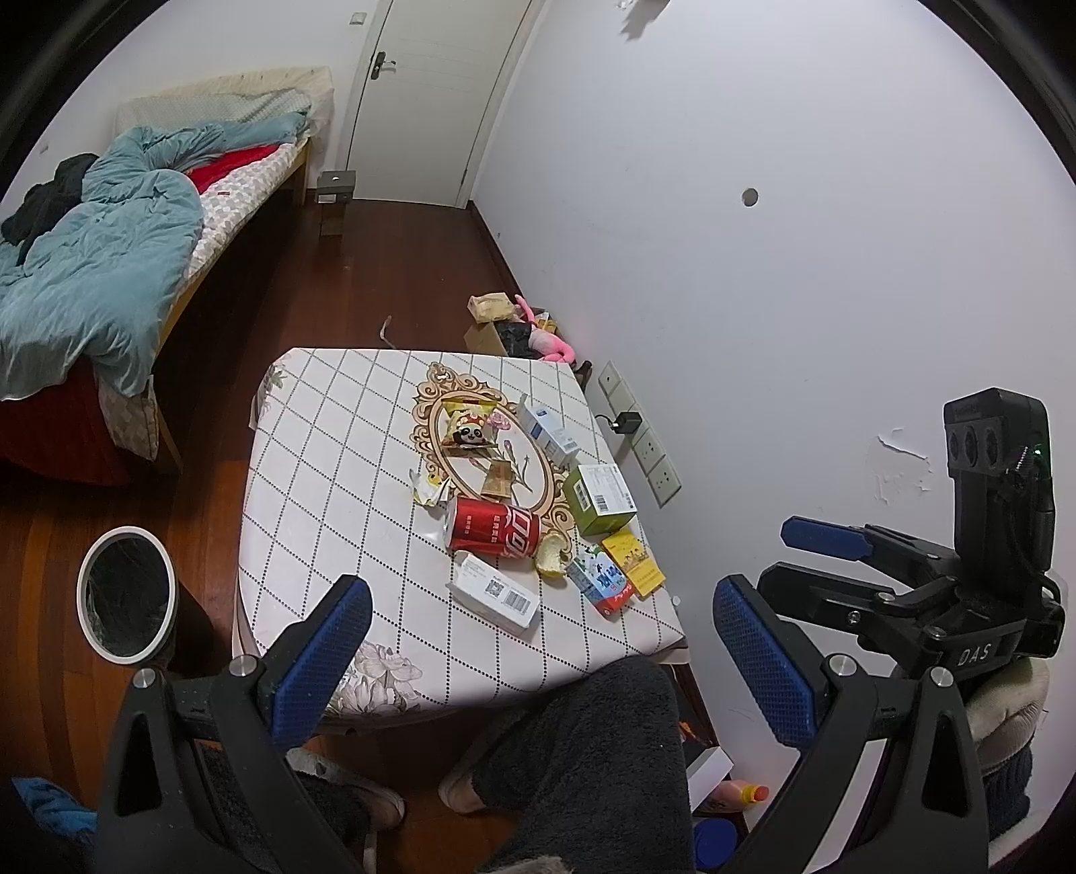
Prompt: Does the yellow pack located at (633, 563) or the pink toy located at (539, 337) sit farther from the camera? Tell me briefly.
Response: Looks like the pink toy.

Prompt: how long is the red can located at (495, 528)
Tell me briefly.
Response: Best guess, 11.3 centimeters.

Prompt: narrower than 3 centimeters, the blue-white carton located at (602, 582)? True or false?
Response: false

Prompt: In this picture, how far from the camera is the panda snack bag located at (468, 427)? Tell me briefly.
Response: That's 58.5 centimeters.

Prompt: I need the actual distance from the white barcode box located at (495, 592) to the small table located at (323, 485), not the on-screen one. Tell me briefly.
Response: About 26.5 centimeters.

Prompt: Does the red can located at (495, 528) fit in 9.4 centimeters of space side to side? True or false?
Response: true

